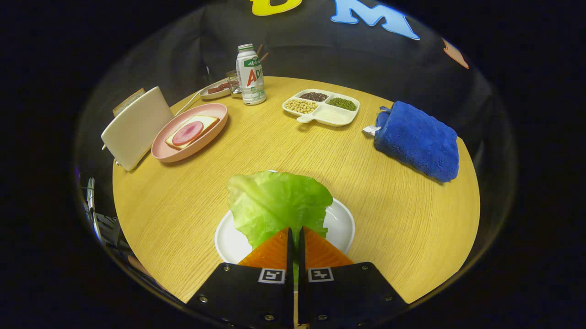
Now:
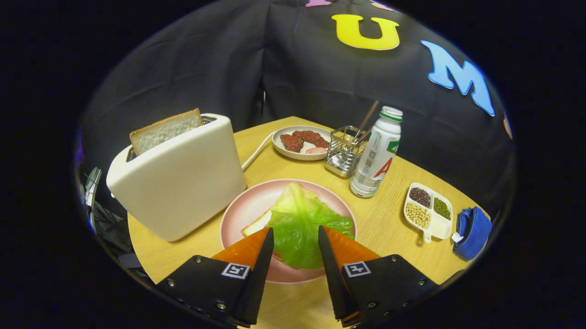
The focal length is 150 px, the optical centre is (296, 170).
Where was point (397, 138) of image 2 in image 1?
[249, 57]
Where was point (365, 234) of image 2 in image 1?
[243, 127]
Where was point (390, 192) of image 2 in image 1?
[282, 98]
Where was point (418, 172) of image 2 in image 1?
[329, 87]
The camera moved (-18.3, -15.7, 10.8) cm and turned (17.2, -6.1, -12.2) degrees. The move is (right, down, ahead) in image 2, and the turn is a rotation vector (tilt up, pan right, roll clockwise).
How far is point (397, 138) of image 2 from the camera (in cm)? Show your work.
In image 1: (249, 57)
Lens distortion: too large to triangulate
Estimated depth ≈ 19.9 cm
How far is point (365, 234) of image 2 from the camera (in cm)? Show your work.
In image 1: (243, 127)
Lens distortion: too large to triangulate
Estimated depth ≈ 21.7 cm
